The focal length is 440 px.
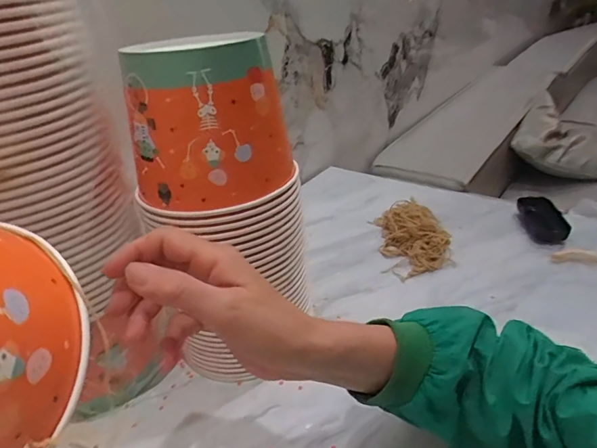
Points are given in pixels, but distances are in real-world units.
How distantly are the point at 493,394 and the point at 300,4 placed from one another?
3.966 feet

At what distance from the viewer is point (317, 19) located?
4.080 ft

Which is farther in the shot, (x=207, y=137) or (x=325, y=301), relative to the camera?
(x=325, y=301)

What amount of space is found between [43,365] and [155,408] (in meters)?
0.298

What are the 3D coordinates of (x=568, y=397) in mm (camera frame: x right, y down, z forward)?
(201, 129, 329)

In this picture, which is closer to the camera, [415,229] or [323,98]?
[415,229]

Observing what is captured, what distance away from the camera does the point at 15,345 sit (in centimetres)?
19.5

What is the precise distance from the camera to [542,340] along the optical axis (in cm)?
38.3

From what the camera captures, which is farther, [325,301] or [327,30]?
[327,30]

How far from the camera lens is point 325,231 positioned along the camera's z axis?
29.95 inches

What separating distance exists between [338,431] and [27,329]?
1.057 ft

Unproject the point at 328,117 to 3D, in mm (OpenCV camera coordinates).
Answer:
(66, -233, 970)

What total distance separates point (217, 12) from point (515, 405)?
2.202 ft

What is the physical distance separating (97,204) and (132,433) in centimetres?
24.0

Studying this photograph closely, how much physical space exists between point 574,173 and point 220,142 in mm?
1229

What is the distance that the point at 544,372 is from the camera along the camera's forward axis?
35.0 centimetres

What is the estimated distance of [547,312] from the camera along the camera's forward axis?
1.804 feet

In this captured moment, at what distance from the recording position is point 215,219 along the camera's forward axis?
39.7 cm

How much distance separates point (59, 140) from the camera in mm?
348

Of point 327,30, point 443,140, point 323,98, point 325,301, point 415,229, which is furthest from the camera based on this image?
point 443,140

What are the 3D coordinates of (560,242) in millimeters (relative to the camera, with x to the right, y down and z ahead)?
(388, 28, 656)

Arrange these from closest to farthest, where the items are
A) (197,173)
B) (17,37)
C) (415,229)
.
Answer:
(17,37)
(197,173)
(415,229)

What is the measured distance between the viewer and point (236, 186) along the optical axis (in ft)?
1.276
